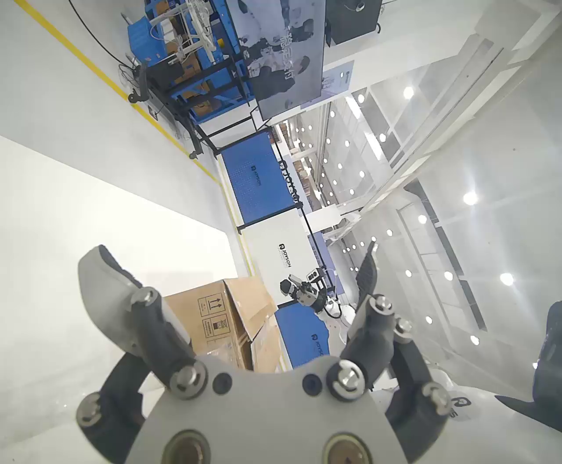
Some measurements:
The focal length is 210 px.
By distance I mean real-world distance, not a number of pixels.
[INFO] pixel (368, 103)–pixel (300, 70) distance: 3.96 m
[INFO] farther object (pixel (309, 270) | pixel (368, 103)): pixel (368, 103)
[INFO] pixel (491, 202) depth from viewpoint: 3.63 m
[INFO] pixel (491, 202) / pixel (251, 273) distance: 4.59 m
[INFO] distance pixel (309, 270) to pixel (452, 168): 3.86 m
[INFO] pixel (240, 175) range from camera: 3.57 m
[INFO] pixel (251, 273) depth (from camera): 3.31 m
